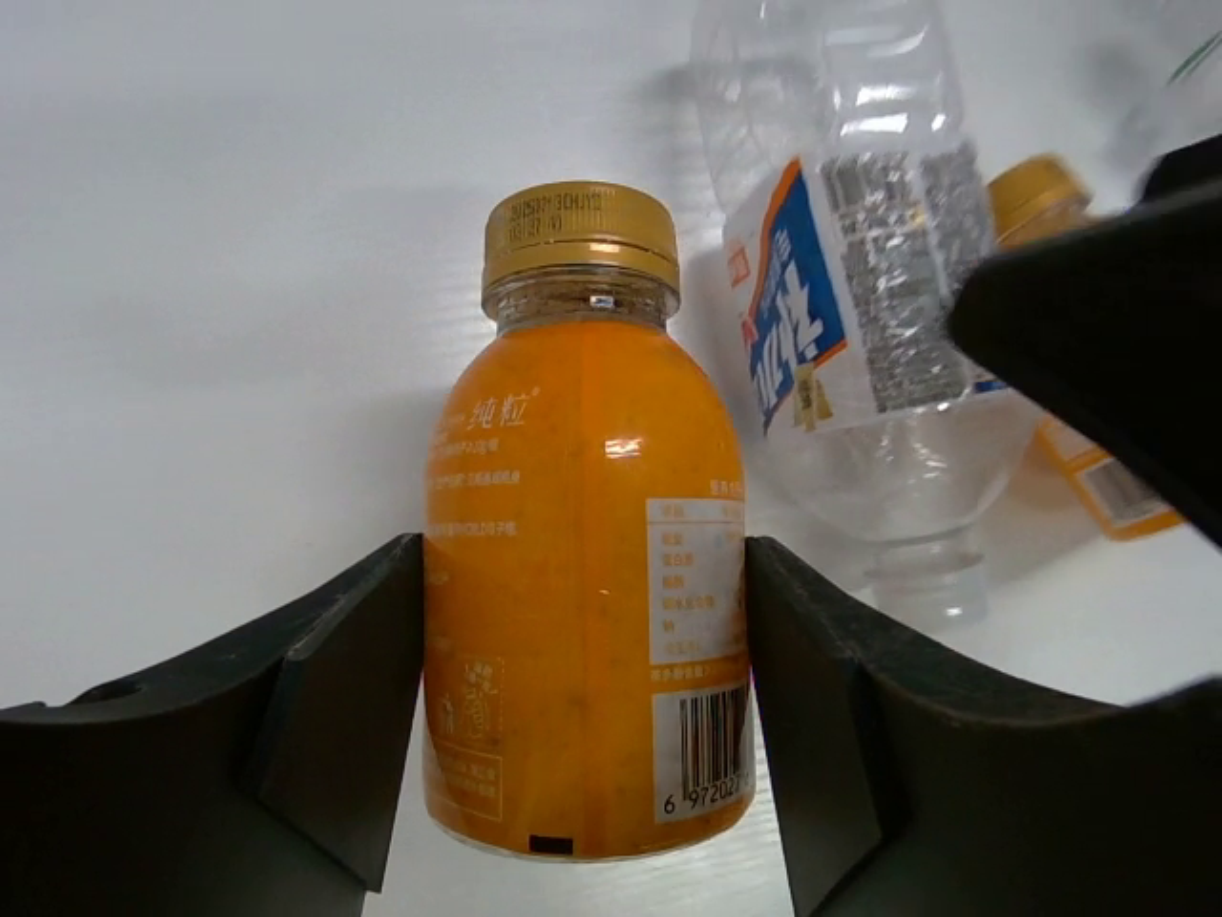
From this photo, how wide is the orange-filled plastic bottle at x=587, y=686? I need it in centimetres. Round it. 6
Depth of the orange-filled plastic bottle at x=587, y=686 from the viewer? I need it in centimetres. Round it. 11
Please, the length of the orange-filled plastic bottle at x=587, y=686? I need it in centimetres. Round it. 11
